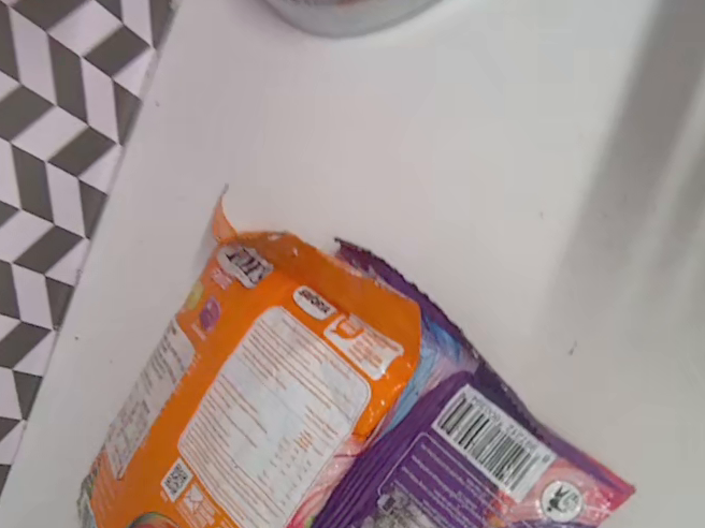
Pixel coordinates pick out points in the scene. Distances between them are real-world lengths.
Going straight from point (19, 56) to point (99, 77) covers 0.041 metres.
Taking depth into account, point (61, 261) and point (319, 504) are 0.211 metres apart.
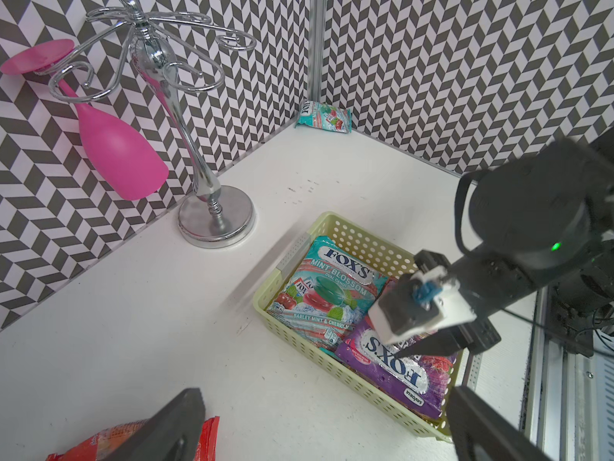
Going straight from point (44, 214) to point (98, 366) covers 0.222 metres.
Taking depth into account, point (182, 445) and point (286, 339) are 0.312 metres apart.
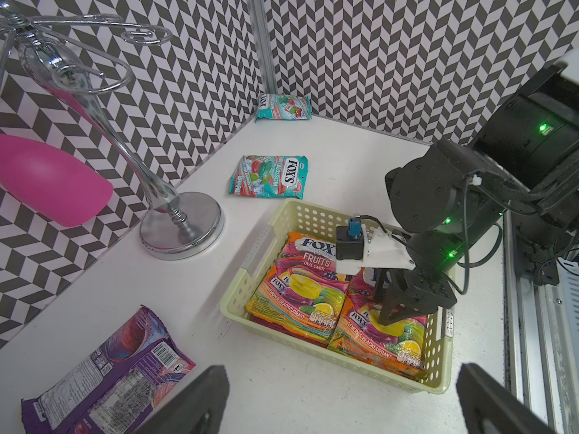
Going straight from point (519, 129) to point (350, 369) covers 0.322 metres.
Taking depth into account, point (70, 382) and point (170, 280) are 0.163 metres apart.
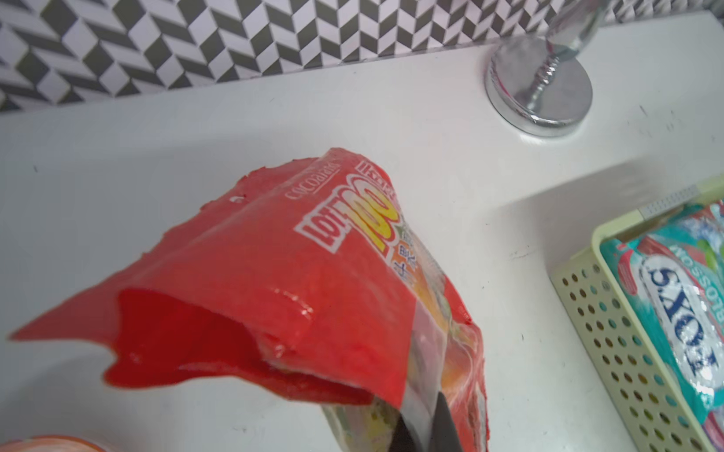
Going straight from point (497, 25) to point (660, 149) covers 0.281 metres.
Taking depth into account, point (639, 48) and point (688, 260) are 0.416 metres apart.
